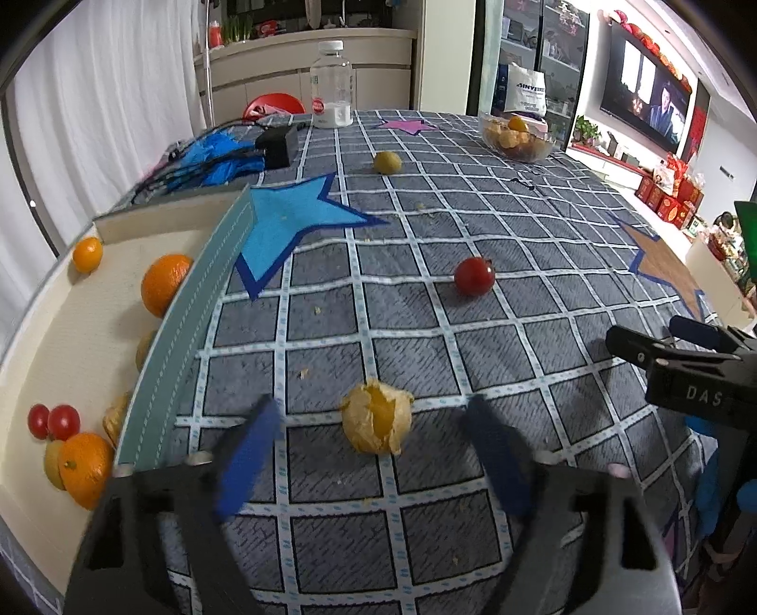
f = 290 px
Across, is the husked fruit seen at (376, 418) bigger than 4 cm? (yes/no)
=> No
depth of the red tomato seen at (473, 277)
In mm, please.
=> 149 mm
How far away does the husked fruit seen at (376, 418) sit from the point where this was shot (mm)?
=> 94 mm
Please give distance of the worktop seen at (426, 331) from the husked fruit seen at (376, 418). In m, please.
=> 0.064 m
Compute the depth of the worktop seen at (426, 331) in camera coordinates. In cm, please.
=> 14.6 cm
